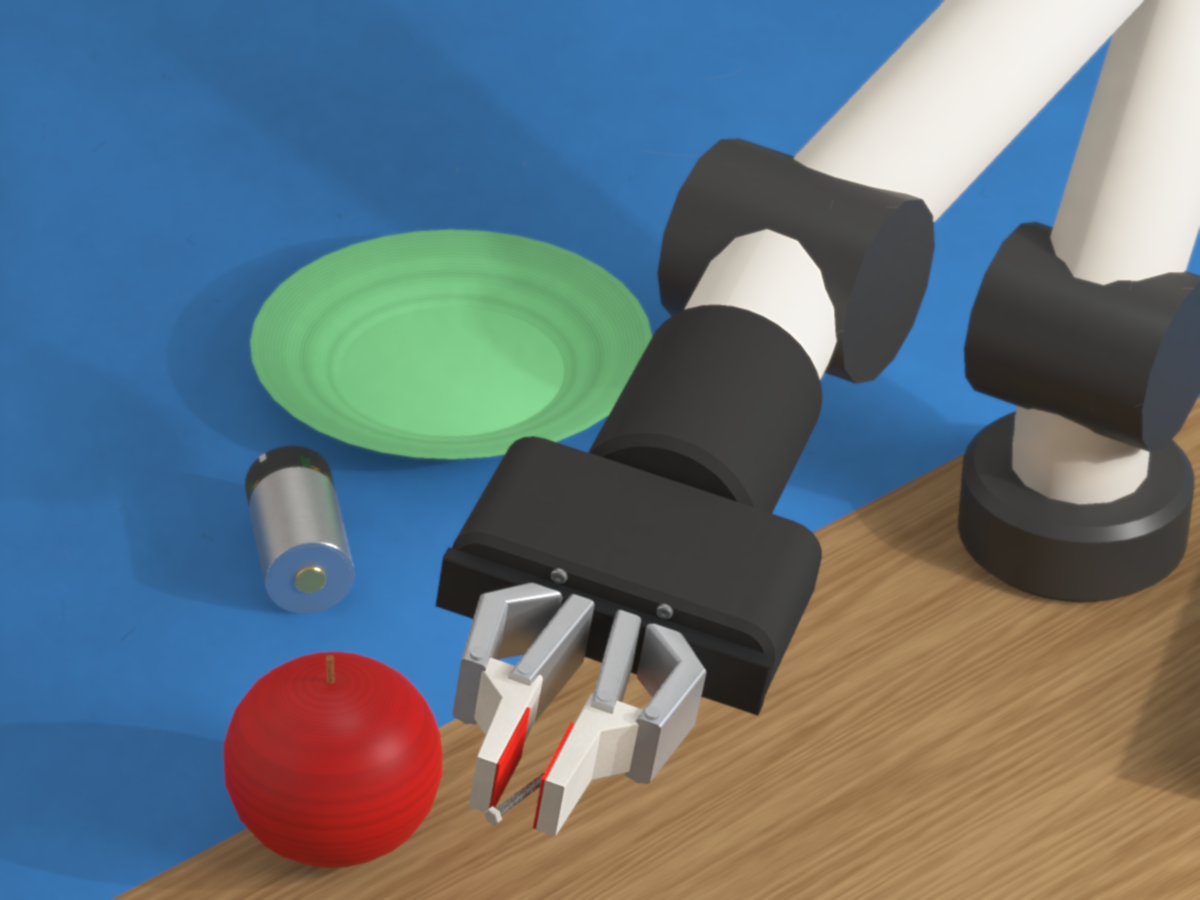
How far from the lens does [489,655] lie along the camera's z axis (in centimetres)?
122.5

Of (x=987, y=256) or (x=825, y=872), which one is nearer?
(x=825, y=872)

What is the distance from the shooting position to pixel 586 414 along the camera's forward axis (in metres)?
1.60

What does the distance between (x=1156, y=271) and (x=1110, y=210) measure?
0.03m

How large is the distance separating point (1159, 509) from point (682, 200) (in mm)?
243

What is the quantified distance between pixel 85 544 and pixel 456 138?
1.045ft

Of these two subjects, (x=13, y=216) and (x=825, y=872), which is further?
(x=13, y=216)

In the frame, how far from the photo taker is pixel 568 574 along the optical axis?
1.25 metres

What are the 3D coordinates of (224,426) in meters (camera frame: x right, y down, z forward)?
(-0.147, -0.009, 1.616)

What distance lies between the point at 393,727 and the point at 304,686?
0.109ft

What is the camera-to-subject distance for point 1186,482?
1538mm

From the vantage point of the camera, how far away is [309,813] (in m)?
1.37

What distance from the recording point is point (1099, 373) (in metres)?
1.48

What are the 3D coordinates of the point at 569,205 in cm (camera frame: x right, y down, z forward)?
(-1.3, -10.3, 174.7)

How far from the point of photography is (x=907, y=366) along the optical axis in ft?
5.43

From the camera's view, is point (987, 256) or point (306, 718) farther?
point (987, 256)

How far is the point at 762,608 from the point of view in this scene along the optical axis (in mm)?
1248

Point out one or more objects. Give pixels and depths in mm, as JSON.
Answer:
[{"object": "plate", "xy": [449, 343], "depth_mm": 1657}, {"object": "battery", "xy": [299, 530], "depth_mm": 1508}]
